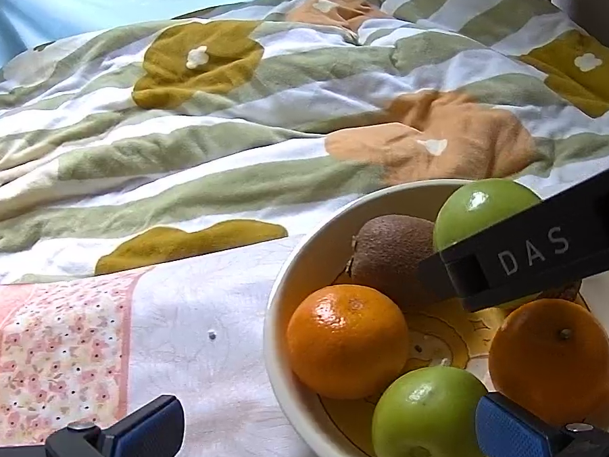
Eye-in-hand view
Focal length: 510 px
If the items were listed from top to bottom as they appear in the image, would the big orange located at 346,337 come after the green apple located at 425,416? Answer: no
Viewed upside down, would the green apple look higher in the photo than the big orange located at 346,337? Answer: yes
